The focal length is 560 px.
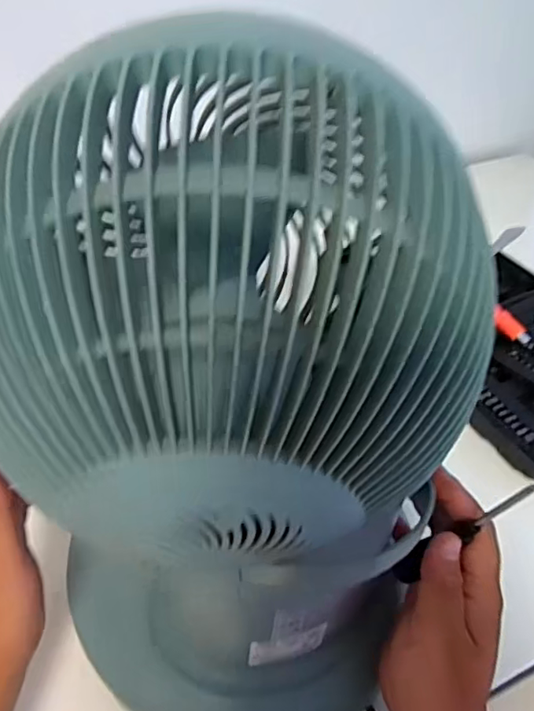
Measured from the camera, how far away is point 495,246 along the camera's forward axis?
682 mm

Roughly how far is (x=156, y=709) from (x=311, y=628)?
4.32 inches

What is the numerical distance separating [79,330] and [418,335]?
14.5cm

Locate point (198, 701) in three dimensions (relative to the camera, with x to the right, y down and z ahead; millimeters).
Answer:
(-40, 198, 317)

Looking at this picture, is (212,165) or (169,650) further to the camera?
(169,650)

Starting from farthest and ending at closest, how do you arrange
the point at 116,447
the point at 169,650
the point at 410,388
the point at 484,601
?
the point at 169,650 > the point at 484,601 > the point at 410,388 > the point at 116,447

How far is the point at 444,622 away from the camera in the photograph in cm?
28.7

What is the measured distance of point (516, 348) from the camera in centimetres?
59.0

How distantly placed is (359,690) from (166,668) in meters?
0.119

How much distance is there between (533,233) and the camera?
3.555 feet

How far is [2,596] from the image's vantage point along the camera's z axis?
269mm

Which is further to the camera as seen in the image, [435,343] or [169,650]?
[169,650]

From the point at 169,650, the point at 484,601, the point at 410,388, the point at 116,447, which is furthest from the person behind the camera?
the point at 169,650

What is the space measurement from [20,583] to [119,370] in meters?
0.144

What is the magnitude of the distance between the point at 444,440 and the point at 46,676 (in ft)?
0.984

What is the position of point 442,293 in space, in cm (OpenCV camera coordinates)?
(7.7, -2.7, 25.8)

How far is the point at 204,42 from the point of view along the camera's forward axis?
0.753 ft

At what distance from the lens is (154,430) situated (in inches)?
8.20

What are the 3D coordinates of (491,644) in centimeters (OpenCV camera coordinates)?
(11.4, 14.9, 29.6)

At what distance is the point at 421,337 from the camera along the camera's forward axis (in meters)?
0.255

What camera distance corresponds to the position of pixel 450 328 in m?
0.257

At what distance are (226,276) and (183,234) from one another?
0.027 meters
